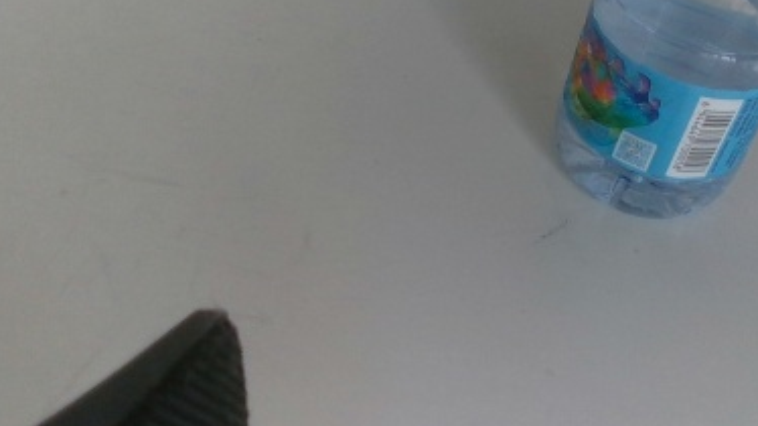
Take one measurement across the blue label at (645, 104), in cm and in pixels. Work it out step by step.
True size: about 5.9 cm
Edge pixels: (570, 77), (749, 143)
Size in the image = sqrt((749 - 570)^2 + (143 - 77)^2) = 191 px
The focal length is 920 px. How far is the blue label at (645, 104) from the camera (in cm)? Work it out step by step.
Depth = focal length * true size / size in the image = 920 * 5.9 / 191 = 28.4 cm
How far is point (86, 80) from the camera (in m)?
0.301
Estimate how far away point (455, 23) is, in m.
0.366
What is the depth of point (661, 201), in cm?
29.5
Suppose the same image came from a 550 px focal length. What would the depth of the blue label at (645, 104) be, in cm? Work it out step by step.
Depth = focal length * true size / size in the image = 550 * 5.9 / 191 = 17.0 cm
